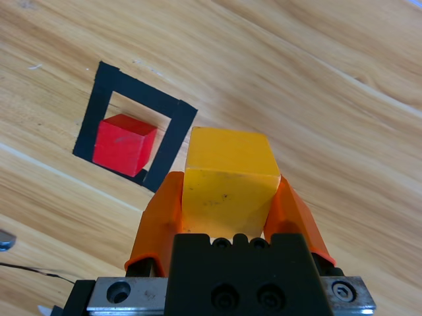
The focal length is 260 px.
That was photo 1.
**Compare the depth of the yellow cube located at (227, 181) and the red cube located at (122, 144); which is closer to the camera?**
The yellow cube.

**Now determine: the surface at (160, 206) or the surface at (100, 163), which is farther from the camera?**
The surface at (100, 163).

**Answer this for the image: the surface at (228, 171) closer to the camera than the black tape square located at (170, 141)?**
Yes.

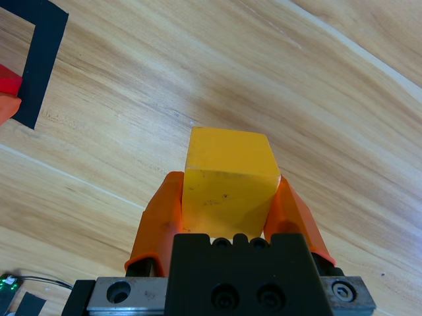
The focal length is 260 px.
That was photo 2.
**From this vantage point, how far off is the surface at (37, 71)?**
207mm.

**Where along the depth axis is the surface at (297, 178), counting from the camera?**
249mm.

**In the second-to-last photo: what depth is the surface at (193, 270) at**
71mm.

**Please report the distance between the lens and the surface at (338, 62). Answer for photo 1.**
221mm.

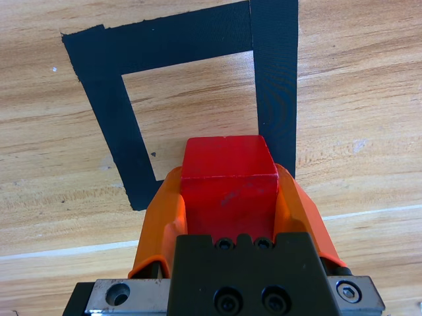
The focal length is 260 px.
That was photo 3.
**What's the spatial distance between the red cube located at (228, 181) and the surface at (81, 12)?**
95mm.

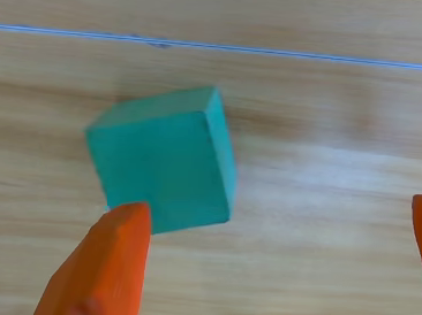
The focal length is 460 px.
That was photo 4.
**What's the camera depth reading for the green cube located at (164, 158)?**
149mm.

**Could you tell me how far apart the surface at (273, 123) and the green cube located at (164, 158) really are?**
55mm.

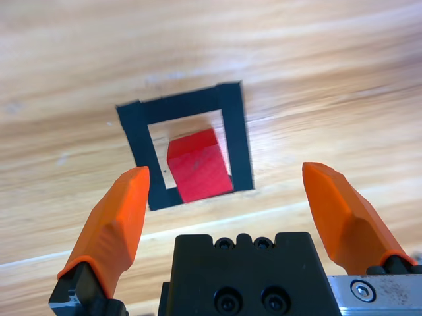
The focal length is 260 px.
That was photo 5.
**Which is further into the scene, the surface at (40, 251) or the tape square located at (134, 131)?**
The surface at (40, 251).

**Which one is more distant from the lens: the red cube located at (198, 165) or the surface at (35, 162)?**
The surface at (35, 162).

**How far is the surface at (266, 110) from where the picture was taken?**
220mm.

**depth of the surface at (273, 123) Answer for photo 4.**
184mm.

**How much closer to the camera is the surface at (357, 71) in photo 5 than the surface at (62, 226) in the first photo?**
95mm.

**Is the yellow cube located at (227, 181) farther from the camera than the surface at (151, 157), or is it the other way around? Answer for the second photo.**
The surface at (151, 157).

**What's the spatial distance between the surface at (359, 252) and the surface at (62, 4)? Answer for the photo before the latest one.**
159mm.

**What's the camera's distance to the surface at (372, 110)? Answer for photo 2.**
224mm.

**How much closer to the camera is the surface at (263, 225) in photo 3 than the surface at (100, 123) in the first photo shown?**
97mm.

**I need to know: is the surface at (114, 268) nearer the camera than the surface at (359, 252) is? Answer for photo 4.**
Yes.

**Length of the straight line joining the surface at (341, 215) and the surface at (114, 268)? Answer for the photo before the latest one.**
119mm.

